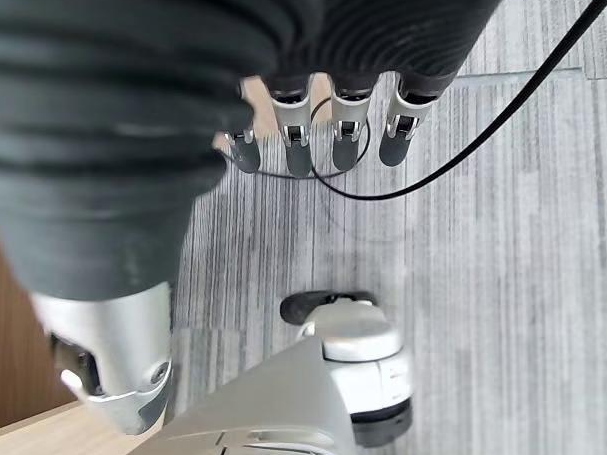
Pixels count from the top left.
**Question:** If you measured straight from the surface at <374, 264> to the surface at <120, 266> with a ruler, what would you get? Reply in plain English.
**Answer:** It's about 57.9 cm.

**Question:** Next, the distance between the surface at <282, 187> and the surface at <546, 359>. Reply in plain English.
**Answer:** It comes to 56.9 cm.

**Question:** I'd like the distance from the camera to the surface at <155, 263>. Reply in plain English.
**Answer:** Roughly 7.0 cm.

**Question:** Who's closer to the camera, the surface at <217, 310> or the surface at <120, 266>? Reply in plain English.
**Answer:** Closer: the surface at <120, 266>

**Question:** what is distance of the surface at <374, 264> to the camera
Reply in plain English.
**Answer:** The depth is 61.2 cm.

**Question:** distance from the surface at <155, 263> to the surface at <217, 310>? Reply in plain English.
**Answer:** Looks like 61.3 cm.

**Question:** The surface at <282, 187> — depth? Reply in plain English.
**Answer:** 66.4 cm from the camera.

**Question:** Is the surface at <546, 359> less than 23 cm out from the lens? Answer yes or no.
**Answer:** no

